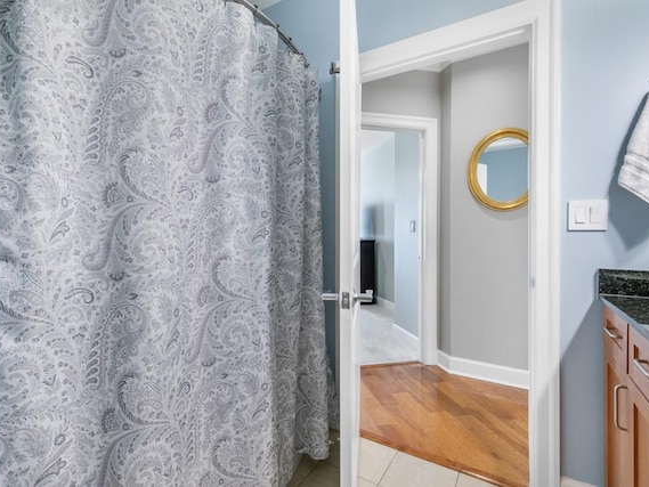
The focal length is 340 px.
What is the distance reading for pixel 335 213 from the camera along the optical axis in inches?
74.3

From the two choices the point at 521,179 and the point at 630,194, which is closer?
the point at 630,194

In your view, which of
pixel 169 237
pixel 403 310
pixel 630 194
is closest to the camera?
pixel 169 237

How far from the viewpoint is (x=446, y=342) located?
2.86 metres

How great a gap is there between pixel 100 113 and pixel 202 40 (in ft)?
1.35

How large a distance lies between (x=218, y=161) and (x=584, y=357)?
156 cm

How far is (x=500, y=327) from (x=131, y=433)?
2.54 m

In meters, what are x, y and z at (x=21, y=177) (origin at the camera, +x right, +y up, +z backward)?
(-0.64, 0.14, -0.70)

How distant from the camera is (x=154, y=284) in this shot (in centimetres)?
88

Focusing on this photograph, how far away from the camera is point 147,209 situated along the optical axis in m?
0.88

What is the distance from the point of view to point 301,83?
159cm

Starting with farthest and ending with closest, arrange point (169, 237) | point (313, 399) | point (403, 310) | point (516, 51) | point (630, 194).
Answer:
point (403, 310)
point (516, 51)
point (313, 399)
point (630, 194)
point (169, 237)

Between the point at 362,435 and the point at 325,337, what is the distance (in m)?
0.62

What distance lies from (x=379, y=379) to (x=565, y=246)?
1.76 m

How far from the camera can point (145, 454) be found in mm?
862

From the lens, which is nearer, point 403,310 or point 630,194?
point 630,194

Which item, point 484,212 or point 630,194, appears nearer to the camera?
point 630,194

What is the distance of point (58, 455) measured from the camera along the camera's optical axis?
2.37 feet

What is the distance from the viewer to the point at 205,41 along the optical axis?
106 centimetres

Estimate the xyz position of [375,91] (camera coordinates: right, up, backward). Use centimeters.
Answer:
(42, 125, -281)

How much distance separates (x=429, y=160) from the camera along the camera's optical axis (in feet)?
9.55

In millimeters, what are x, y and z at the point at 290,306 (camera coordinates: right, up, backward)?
(-152, -274, -1475)

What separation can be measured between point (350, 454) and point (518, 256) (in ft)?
6.82
